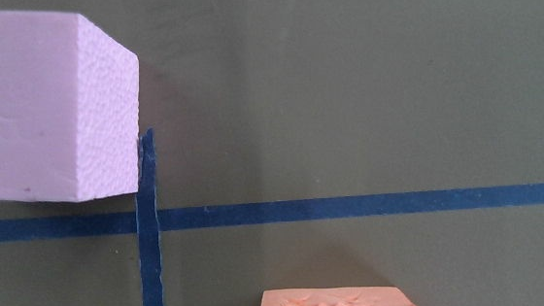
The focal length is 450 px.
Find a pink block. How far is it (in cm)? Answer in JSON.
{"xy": [68, 77], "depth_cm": 14.2}
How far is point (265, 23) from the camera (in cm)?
20.5
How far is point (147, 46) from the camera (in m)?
0.20
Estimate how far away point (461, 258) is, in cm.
21.3
